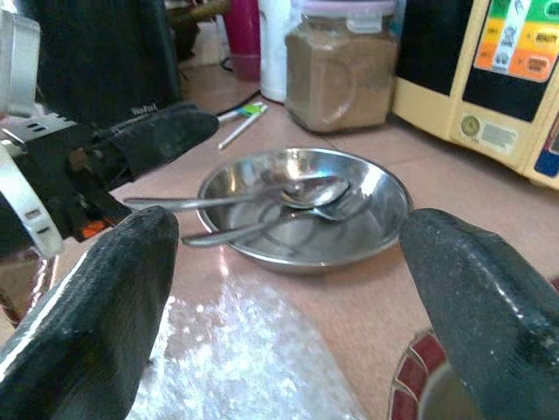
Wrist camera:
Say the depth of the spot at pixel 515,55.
29.3 centimetres.
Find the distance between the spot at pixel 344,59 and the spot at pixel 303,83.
6.0 centimetres.
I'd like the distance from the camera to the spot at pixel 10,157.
15.4 centimetres.
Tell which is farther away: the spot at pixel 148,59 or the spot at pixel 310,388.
The spot at pixel 148,59.
